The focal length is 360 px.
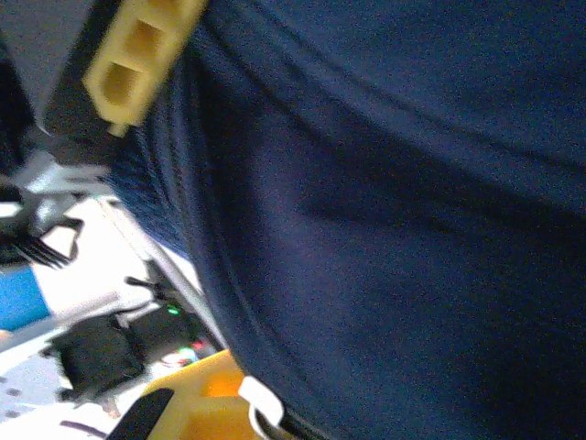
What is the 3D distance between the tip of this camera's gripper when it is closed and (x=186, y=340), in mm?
385

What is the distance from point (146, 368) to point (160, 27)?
40.7 centimetres

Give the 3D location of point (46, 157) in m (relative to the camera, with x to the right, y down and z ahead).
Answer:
(-0.060, -0.015, 0.087)

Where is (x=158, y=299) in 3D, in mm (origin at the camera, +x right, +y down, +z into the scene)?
(-174, 104, 472)

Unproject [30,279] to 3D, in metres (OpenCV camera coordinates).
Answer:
(-0.461, 0.104, 0.630)

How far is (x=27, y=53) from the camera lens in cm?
7.9

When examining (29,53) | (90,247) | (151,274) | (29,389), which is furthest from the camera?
(90,247)

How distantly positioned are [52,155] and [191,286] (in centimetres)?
34.3

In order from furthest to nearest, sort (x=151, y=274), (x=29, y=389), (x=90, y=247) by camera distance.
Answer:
(x=90, y=247) > (x=151, y=274) > (x=29, y=389)

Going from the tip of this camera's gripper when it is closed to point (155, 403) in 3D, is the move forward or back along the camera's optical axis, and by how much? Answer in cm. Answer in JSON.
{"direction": "back", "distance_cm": 3.4}

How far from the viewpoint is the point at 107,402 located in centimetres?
36.4

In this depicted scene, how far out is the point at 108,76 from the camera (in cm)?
8.0

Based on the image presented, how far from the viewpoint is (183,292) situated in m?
0.44

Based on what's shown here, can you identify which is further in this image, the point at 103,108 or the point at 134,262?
the point at 134,262

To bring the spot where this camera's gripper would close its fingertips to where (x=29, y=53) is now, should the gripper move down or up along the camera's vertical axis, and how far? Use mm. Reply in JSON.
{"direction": "up", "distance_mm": 70}

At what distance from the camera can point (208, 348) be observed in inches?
16.86

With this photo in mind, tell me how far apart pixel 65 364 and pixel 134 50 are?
1.239 ft

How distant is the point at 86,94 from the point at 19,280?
694 millimetres

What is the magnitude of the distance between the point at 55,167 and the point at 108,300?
2.436 ft

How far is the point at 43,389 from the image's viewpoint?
0.33 metres

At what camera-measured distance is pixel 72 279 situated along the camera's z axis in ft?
2.23

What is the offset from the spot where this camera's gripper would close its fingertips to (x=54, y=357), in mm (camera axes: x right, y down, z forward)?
(-236, 102, 259)

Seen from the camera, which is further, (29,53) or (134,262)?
(134,262)

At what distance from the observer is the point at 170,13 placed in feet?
0.26

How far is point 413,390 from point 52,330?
758 mm

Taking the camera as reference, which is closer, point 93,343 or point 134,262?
point 93,343

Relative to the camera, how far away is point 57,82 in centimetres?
7.6
